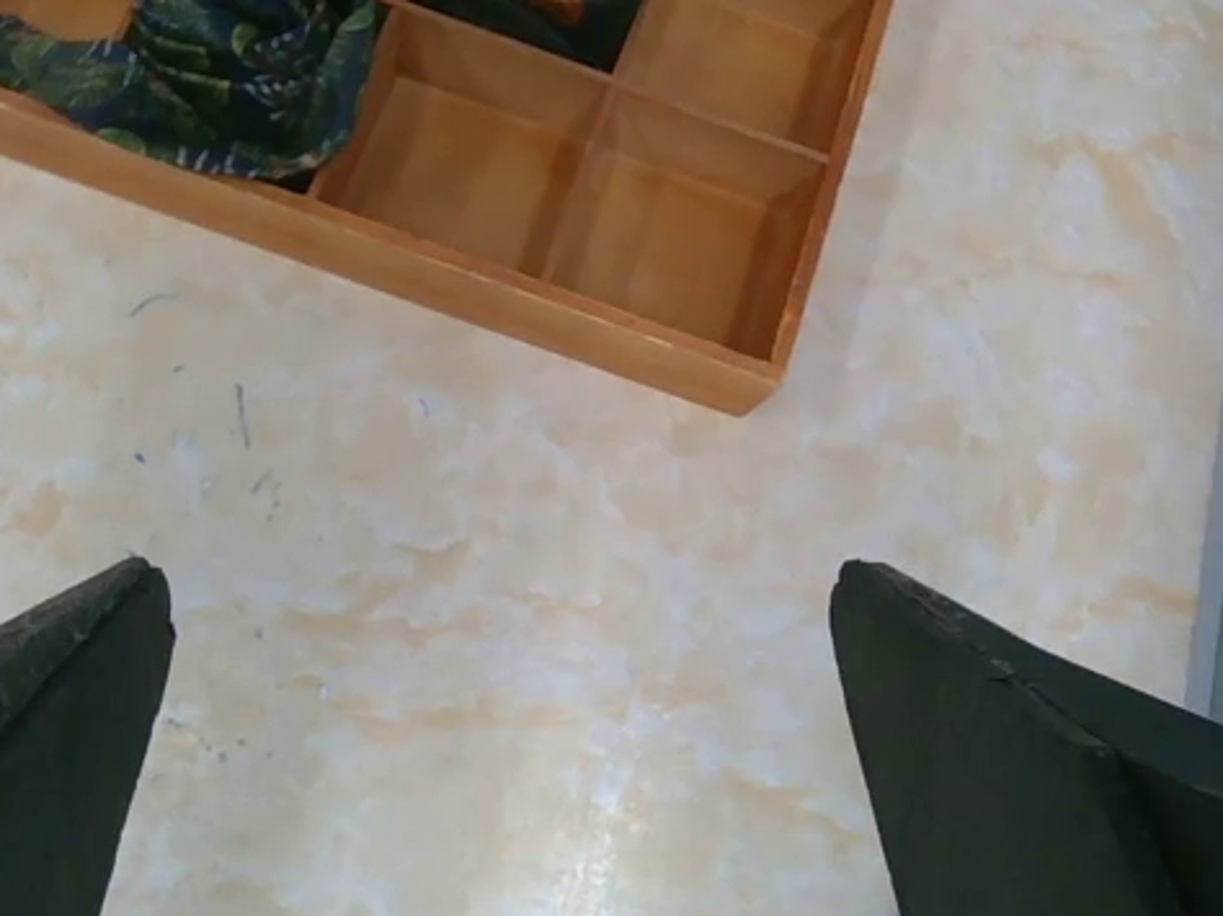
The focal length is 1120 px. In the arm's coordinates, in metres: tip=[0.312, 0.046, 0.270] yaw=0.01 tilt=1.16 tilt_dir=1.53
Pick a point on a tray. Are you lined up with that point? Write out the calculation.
Tray: pixel (298, 225)
Going straight down, the gripper lands at: (433, 690)
Gap right in the picture ≈ -0.053 m
Gap up in the picture ≈ 0.155 m
Picture right, in the arm's axes = (cos(yaw), sin(yaw)) = (cos(0.01), sin(0.01)) = (1.000, 0.010)
Picture up, in the arm's axes = (-sin(yaw), cos(yaw)) = (-0.010, 1.000)
Move = gap right × picture right + gap up × picture up = -0.053 × (1.000, 0.010) + 0.155 × (-0.010, 1.000) = (-0.055, 0.154) m
Target = tip + move = (0.312, 0.046) + (-0.055, 0.154) = (0.257, 0.200) m
Length of the move = √((-0.055)² + 0.154²) = 0.164 m
Lined up (within 0.02 m)? 0.164 ≥ 0.02, so no
